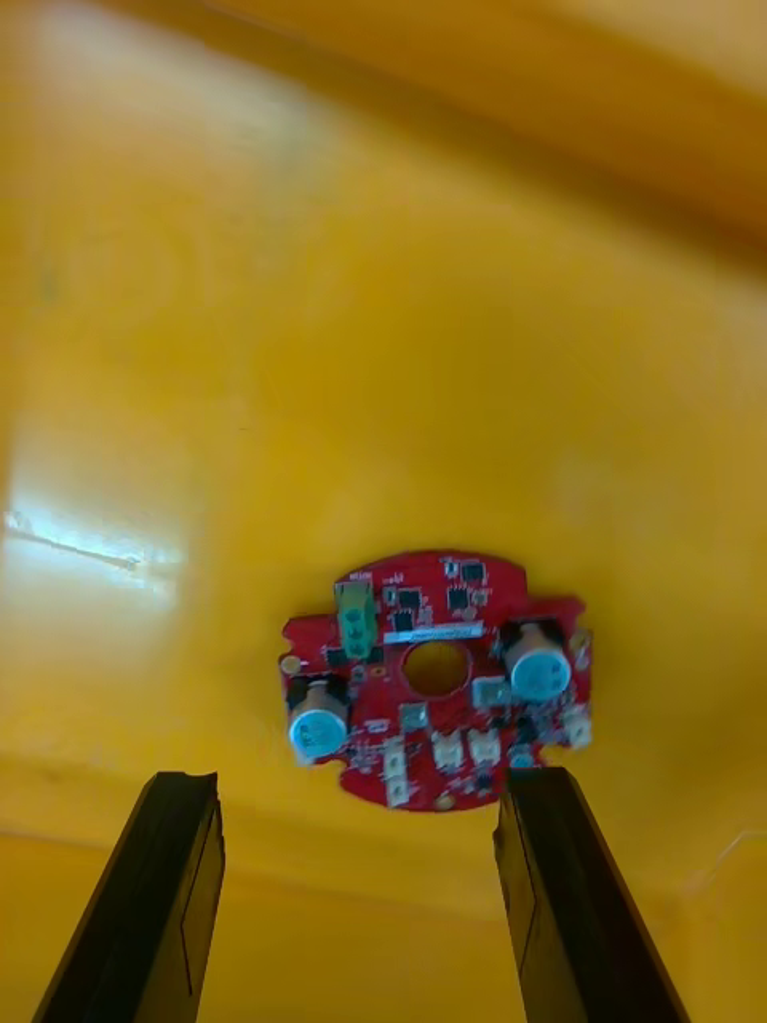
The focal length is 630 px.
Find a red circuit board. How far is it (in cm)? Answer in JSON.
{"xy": [382, 705], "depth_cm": 18.8}
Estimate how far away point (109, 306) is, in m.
0.14
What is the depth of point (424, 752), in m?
0.19
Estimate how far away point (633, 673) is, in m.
0.20
